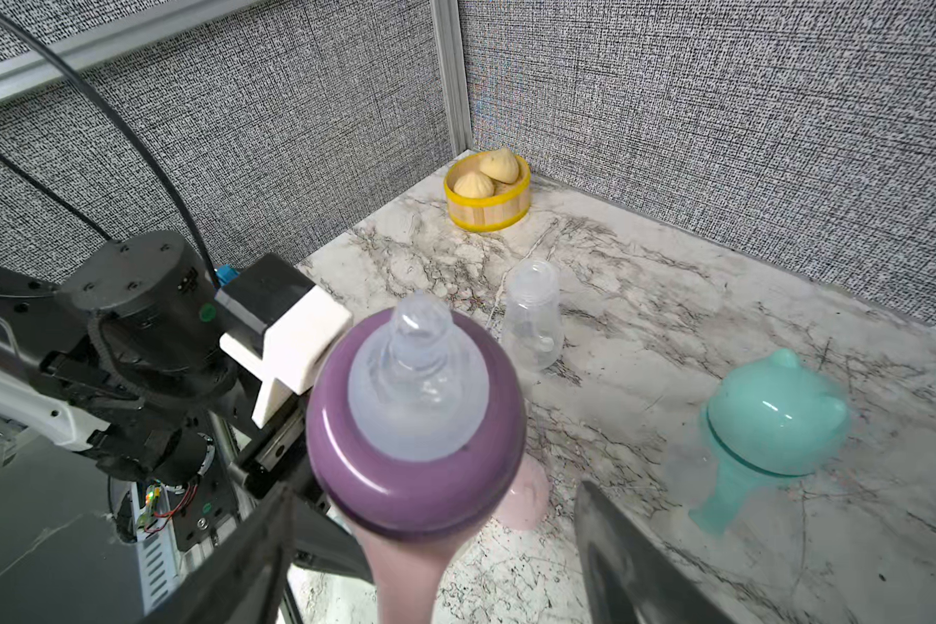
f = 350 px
Distance between end-effector fingertips and the bottle at (533, 326)? A rough figure will do.
It's 32 cm.
